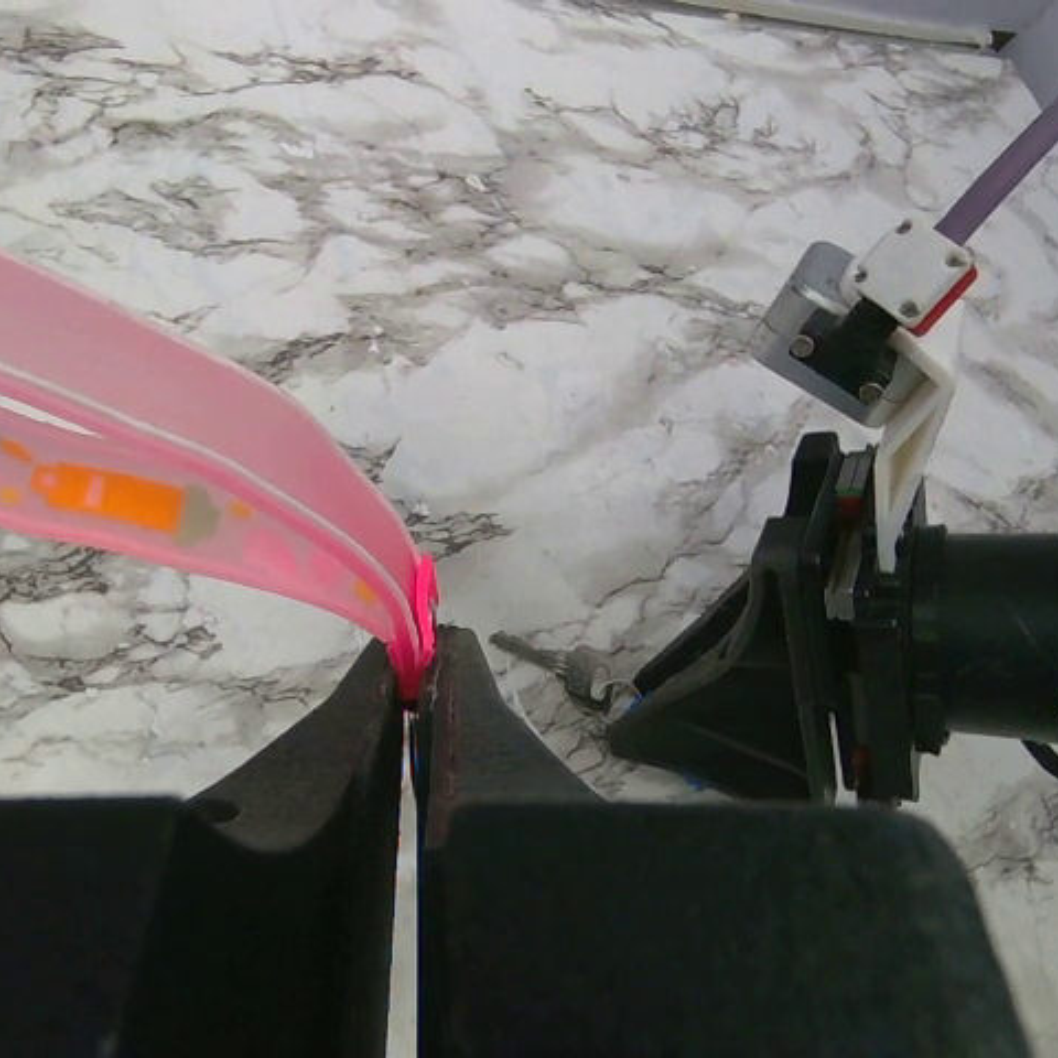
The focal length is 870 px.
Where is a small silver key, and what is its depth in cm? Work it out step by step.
Pixel: (583, 671)
Opposite edges: (501, 633), (611, 688)
Size in pixels = √((611 - 501)² + (688 - 633)²) = 123 px
Physical size ≈ 4.9 cm
Depth = focal length · physical size / size in pixels = 870 · 4.9 / 123 = 34.7 cm
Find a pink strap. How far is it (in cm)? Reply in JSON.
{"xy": [181, 463], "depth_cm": 9.9}
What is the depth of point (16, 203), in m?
0.334
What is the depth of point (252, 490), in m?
0.103
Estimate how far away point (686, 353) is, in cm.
42.2
